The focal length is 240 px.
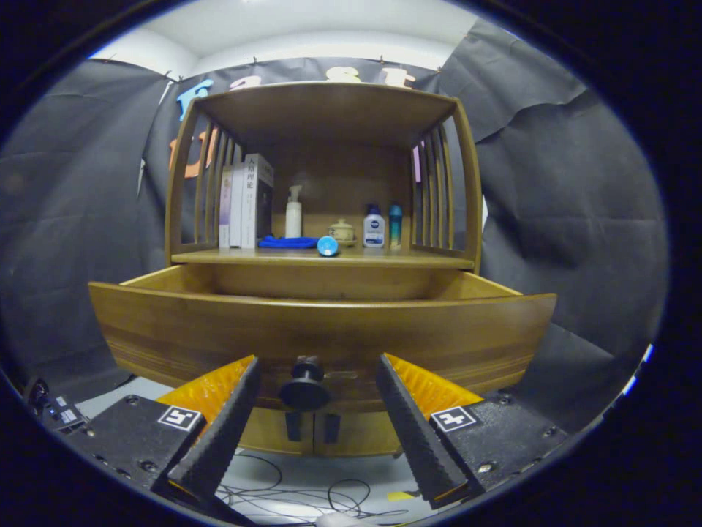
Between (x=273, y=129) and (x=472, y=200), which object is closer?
(x=472, y=200)

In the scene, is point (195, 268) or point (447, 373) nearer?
point (447, 373)

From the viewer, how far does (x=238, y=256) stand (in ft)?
1.142

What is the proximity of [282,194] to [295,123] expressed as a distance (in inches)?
10.27

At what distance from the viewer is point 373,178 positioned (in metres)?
0.693

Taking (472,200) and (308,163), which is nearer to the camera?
(472,200)

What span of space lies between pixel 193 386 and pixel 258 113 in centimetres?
61.2

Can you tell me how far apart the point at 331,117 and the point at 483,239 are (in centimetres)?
88.7

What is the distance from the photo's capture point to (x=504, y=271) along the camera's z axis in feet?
2.663

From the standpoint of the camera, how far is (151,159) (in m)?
0.766

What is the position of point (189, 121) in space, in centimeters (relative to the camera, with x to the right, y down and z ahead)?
(-30.8, -33.4, 29.4)

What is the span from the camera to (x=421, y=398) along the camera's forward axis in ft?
0.305

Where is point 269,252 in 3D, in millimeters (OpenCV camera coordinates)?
(-158, -26, 439)

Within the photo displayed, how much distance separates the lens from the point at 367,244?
69.0 centimetres

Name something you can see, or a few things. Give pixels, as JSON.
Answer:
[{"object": "curved wooden drawer", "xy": [317, 329]}, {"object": "wooden countertop", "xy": [433, 258]}]

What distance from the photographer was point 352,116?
0.476 m

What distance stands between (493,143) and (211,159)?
1086 mm

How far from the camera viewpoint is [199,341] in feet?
0.464
